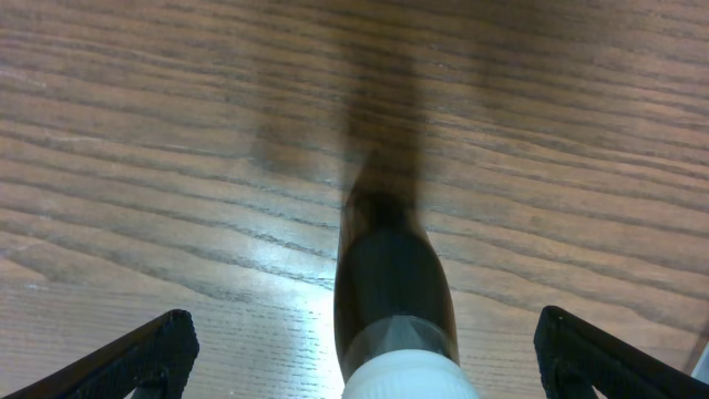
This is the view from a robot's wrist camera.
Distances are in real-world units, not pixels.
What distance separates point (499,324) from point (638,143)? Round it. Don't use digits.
Ten centimetres.
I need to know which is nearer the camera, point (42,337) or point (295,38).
Point (295,38).
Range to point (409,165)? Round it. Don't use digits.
Fifteen centimetres.
